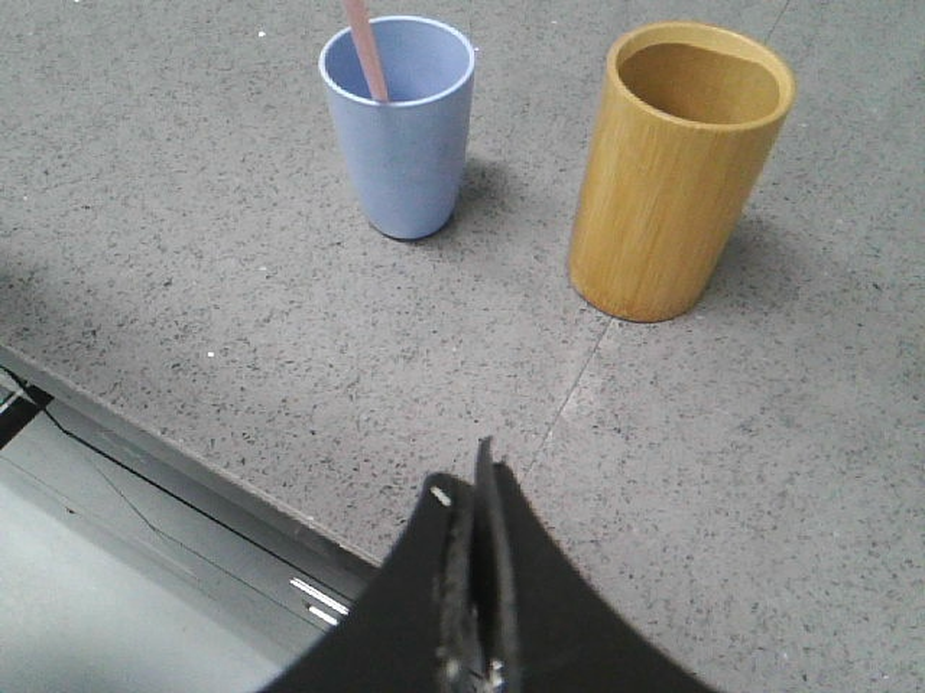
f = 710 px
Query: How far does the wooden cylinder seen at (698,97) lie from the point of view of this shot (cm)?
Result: 36 cm or so.
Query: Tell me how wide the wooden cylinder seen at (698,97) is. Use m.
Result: Close to 0.08 m.
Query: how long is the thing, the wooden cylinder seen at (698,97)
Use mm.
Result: About 148 mm.
